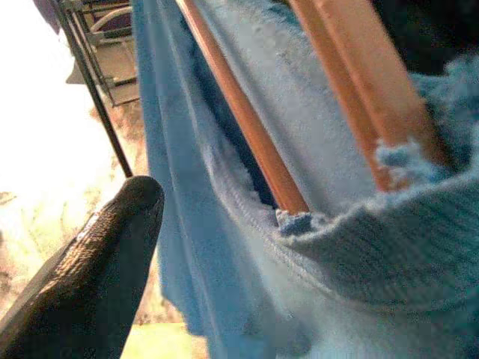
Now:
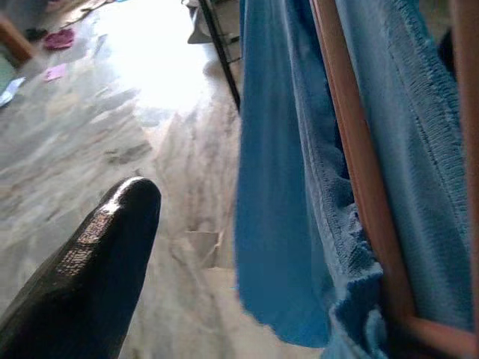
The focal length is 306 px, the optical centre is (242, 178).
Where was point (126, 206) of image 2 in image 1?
on the gripper
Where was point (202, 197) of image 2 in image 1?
hidden
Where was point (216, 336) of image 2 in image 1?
out of view
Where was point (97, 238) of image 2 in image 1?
on the gripper
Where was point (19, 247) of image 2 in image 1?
out of view
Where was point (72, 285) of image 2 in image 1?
on the gripper
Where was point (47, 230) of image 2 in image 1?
out of view
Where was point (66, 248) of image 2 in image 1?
on the gripper
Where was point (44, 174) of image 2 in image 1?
out of view
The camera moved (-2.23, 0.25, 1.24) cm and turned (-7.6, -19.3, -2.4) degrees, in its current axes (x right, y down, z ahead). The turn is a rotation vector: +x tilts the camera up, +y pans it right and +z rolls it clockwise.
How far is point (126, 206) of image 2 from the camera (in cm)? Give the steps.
Match in image 1: it moves with the camera, so can't triangulate
Depth: about 7.8 cm
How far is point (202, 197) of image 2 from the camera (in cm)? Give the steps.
Match in image 1: hidden, so can't triangulate
Depth: about 94.4 cm
